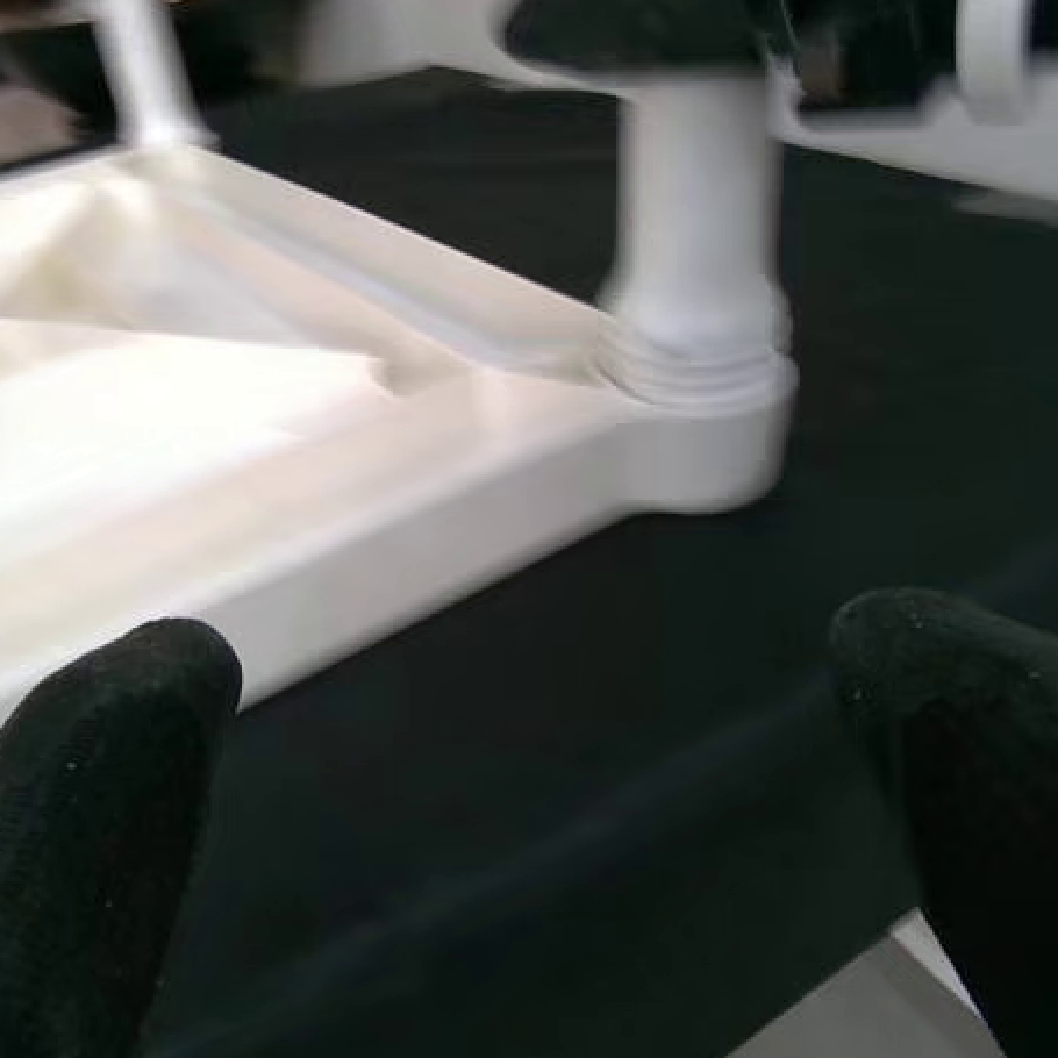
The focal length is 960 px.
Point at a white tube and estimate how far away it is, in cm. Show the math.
Position in the image: (696, 303)
Endpoints: (683, 78), (698, 403)
Apparent span = √((698 - 683)² + (403 - 78)²) = 325 px
Physical span ≈ 8.0 cm
Depth = focal length · physical span / apparent span = 960 · 8.0 / 325 = 23.6 cm
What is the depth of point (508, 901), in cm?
18.4
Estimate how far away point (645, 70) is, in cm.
22.6
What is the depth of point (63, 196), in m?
0.44
